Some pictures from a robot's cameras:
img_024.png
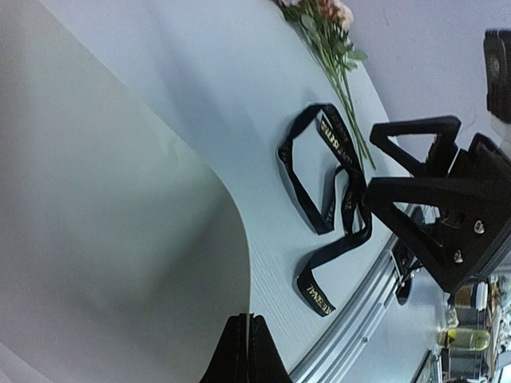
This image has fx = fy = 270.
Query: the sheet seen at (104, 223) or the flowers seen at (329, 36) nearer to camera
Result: the sheet
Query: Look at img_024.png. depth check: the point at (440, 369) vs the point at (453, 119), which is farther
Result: the point at (440, 369)
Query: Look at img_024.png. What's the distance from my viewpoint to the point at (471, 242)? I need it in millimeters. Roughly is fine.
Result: 108 mm
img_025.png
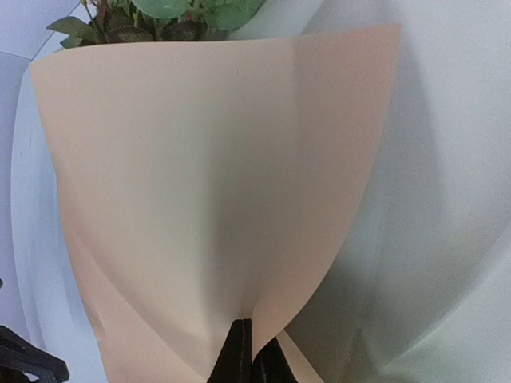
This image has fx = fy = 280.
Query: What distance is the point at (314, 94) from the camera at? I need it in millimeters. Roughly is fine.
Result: 124 mm
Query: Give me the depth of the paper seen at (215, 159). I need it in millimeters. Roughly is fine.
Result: 145 mm
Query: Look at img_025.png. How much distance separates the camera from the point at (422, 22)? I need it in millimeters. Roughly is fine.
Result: 97 mm
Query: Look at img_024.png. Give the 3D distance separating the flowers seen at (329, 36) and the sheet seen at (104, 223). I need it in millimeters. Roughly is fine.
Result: 480 mm
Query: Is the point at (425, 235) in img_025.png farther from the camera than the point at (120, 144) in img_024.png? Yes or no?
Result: no
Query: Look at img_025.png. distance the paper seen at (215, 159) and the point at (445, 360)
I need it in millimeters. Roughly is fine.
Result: 156 mm
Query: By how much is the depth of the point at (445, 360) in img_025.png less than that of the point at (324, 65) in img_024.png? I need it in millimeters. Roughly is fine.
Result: 396 mm
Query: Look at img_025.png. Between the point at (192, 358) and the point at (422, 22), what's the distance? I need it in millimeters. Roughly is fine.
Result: 228 mm
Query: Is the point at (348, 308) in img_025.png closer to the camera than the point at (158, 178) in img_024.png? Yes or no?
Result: yes
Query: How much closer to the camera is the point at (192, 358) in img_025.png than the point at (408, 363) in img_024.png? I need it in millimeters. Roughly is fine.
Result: 355 mm
